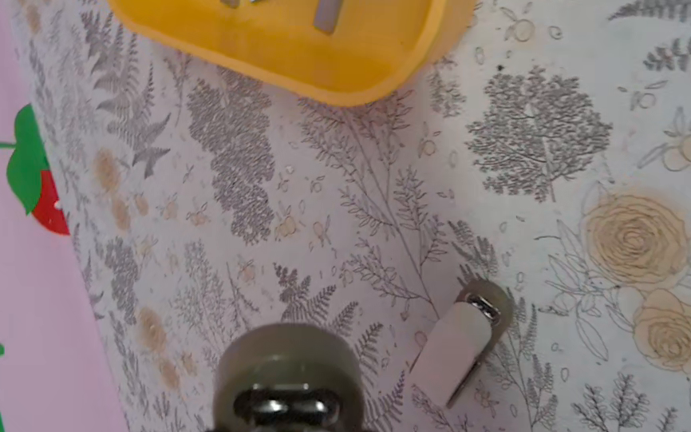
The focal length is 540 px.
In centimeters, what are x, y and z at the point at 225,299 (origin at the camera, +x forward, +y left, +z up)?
(43.1, 9.8, -6.1)

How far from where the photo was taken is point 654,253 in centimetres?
24.7

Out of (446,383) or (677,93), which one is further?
(446,383)

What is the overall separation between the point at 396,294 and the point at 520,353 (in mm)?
73

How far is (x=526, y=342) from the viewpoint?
11.52 inches

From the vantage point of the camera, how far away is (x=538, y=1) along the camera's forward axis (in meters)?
0.242

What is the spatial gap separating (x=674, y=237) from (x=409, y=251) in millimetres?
127

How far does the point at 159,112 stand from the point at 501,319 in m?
0.296

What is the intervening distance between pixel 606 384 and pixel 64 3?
50.6cm

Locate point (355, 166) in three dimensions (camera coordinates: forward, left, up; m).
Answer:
(0.323, -0.004, 0.028)

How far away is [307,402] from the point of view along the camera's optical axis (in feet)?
0.305

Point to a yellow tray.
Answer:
[294, 71]

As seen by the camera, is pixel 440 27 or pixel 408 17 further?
pixel 408 17

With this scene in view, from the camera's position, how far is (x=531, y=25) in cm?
24.6

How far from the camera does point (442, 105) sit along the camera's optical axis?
0.924 ft

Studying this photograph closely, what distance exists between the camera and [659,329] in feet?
0.836

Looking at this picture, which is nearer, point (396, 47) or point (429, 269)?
point (396, 47)

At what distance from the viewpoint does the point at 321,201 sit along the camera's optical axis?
0.347 metres
